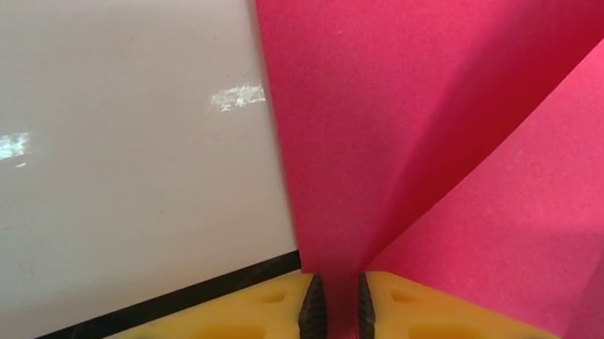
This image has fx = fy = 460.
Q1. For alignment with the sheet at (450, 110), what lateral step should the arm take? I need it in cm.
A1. 2.4 centimetres to the right

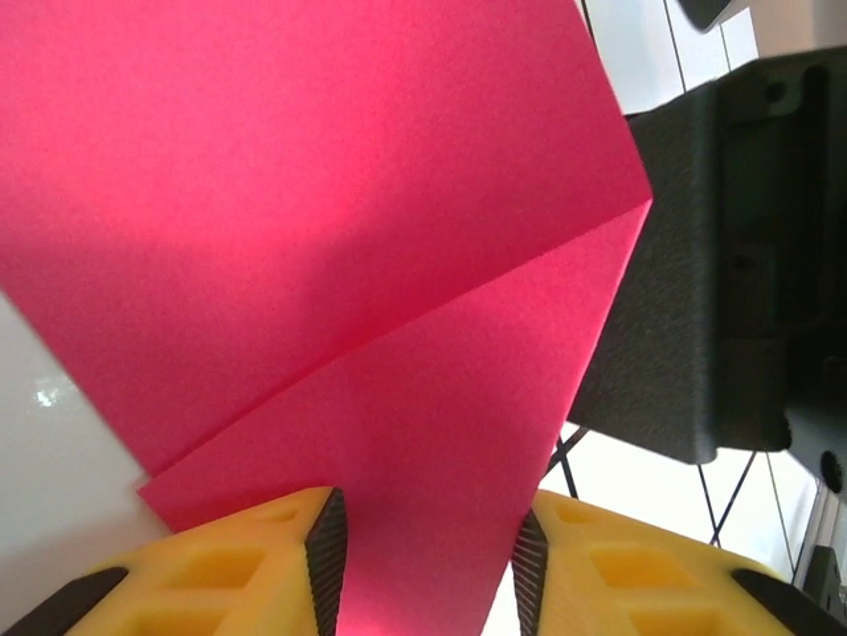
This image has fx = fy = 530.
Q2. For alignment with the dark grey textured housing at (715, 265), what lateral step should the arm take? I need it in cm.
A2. 4.6 centimetres to the right

